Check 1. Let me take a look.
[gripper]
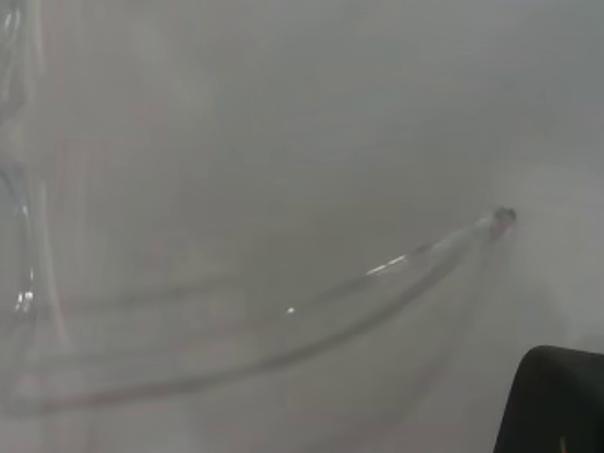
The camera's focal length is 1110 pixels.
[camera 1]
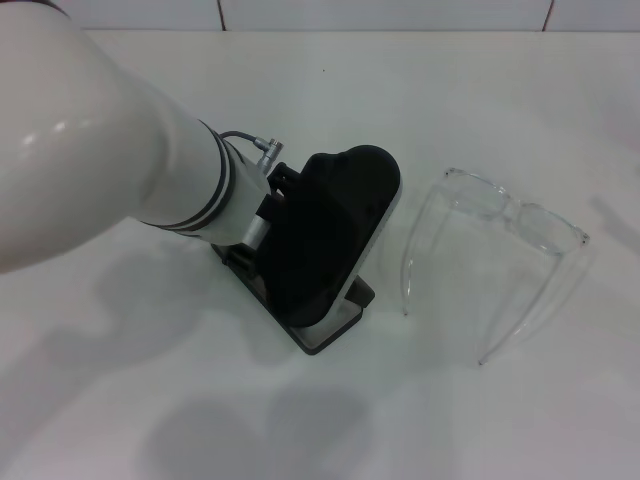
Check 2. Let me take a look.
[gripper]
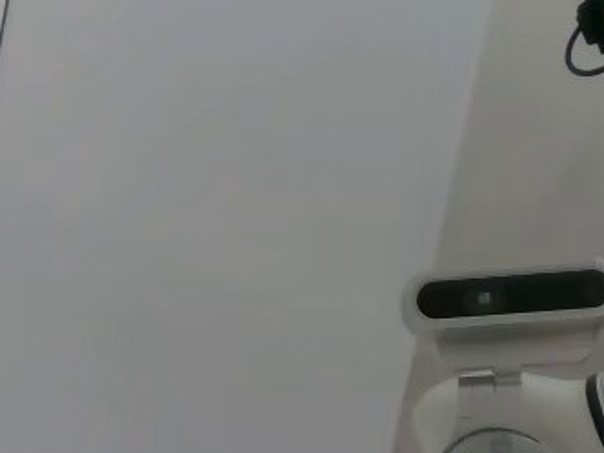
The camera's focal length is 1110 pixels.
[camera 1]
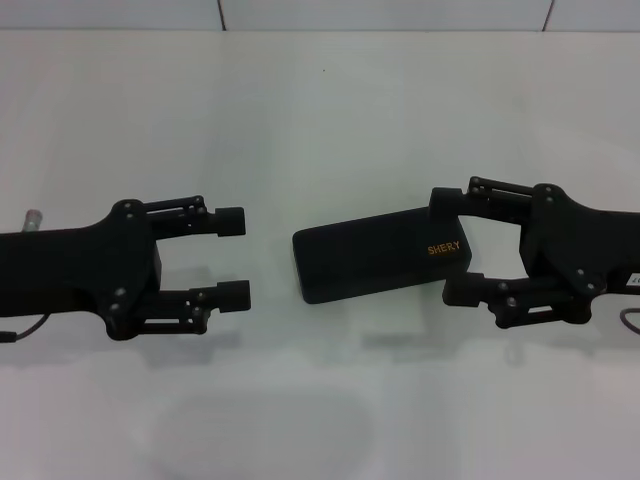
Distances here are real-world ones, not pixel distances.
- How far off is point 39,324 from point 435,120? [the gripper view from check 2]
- 36 cm
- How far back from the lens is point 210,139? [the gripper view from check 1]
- 29 cm
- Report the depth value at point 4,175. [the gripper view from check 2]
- 88 cm
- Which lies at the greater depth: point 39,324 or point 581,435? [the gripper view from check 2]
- point 39,324
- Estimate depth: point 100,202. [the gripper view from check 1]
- 30 cm
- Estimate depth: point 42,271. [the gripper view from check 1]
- 31 cm
